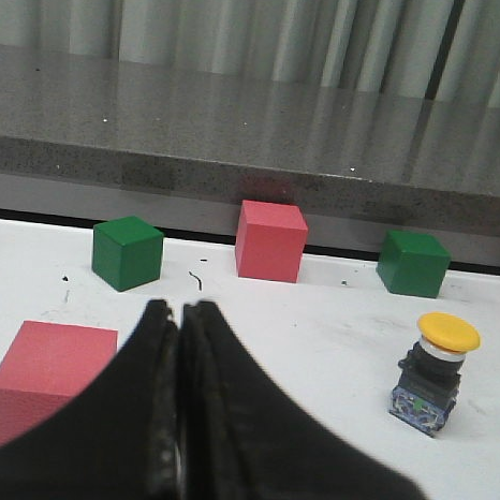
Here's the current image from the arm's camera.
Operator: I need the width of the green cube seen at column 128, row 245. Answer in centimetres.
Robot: Approximately 6.4 cm
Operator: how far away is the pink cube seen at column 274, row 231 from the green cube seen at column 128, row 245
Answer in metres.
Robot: Approximately 0.142 m
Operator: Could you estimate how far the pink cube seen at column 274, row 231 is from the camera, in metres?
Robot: Approximately 0.504 m
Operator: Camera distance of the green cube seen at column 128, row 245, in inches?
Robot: Approximately 18.1 in
